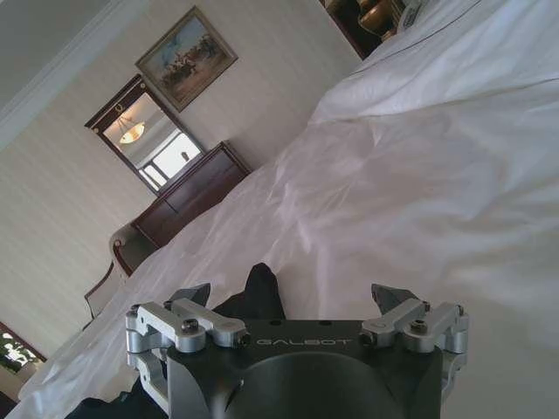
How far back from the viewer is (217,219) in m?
1.133

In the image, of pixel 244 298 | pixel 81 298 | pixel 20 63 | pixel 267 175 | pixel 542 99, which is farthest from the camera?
pixel 81 298

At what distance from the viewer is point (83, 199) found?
3.494m

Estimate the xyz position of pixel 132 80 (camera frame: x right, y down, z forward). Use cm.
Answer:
(-135.9, -125.1, 321.6)

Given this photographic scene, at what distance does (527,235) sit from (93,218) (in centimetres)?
392.1

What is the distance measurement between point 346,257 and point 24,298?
4455 mm

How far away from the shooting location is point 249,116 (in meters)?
3.410

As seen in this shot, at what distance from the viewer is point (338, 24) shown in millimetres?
3151

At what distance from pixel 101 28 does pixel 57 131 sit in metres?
1.073

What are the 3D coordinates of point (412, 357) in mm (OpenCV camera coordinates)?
(46, 49, 115)

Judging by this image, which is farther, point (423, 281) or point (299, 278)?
point (299, 278)

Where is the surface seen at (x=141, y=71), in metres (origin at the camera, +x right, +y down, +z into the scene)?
(-1.281, -1.356, 3.249)

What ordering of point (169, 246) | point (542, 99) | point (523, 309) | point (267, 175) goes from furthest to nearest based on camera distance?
1. point (169, 246)
2. point (267, 175)
3. point (542, 99)
4. point (523, 309)

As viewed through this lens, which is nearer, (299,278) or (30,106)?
(299,278)

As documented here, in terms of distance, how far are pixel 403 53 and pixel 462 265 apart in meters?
0.651

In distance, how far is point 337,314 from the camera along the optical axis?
0.935 ft

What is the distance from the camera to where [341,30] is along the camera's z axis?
10.406 feet

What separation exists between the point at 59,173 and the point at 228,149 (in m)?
1.808

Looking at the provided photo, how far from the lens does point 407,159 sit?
1.241 ft

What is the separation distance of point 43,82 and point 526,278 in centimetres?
402.3

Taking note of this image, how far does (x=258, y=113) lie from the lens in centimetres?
340.8

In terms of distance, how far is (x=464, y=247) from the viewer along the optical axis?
0.778ft

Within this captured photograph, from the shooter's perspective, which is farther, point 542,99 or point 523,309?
point 542,99
